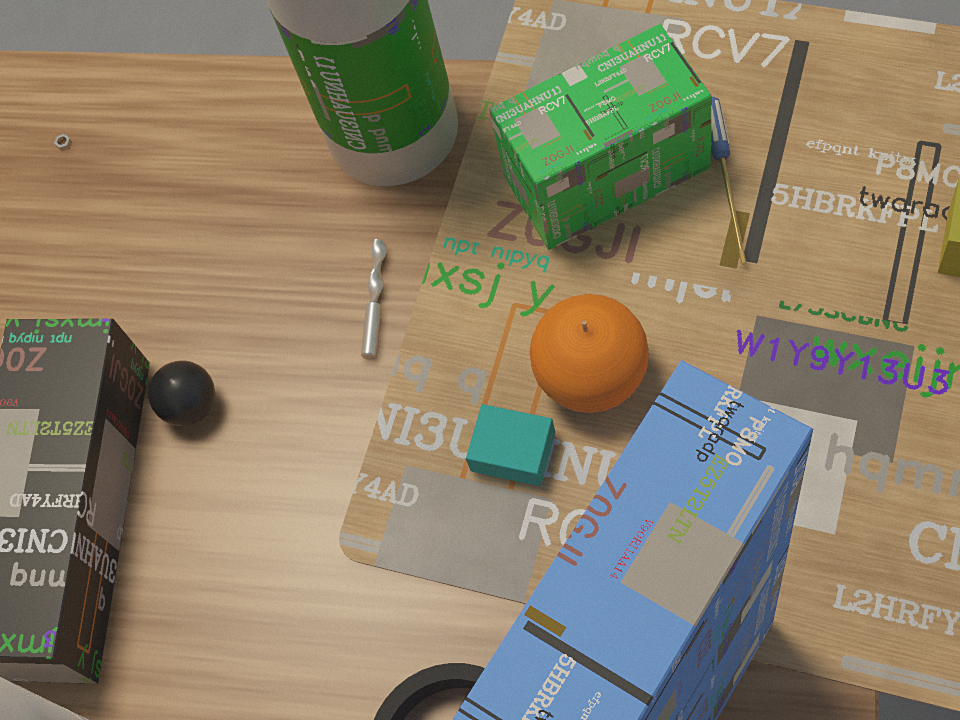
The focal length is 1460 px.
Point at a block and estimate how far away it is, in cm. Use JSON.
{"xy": [510, 445], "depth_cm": 83.6}
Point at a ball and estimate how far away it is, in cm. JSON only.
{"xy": [181, 393], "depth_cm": 86.3}
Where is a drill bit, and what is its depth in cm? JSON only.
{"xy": [373, 304], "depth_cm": 90.2}
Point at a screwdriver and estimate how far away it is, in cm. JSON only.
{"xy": [721, 156], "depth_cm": 91.1}
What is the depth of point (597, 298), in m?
0.83
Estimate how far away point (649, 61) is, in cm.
86.0
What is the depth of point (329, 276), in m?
0.93
